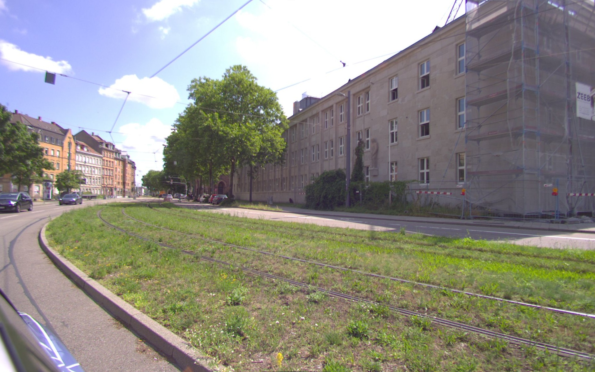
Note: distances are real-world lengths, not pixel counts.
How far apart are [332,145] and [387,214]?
1620 centimetres

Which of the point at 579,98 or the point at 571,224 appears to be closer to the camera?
the point at 571,224

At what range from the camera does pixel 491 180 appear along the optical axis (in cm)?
1555

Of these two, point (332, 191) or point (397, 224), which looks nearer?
point (397, 224)

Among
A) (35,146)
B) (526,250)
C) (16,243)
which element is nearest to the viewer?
(526,250)

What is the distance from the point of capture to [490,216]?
1597 centimetres

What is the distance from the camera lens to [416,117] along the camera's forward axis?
2328 centimetres

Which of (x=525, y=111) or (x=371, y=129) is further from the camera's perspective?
(x=371, y=129)

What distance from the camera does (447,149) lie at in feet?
68.0

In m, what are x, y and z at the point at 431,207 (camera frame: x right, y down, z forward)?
(8.73, 1.38, 19.45)

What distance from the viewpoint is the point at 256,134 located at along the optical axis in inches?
1375

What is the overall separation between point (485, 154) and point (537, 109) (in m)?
3.63

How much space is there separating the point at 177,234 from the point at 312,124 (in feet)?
105

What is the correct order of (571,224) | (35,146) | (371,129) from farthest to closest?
1. (35,146)
2. (371,129)
3. (571,224)

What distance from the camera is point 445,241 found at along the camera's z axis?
9.22 m

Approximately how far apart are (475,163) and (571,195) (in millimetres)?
4770

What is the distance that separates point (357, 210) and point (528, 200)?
9.84 metres

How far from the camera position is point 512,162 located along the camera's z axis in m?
15.4

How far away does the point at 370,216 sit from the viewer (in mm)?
19103

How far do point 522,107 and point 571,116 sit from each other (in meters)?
2.27

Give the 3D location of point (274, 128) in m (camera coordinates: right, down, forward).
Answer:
(-2.33, -7.07, 39.73)

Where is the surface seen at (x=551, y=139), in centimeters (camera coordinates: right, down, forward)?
(1306, -223, 1562)

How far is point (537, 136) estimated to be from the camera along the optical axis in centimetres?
1525
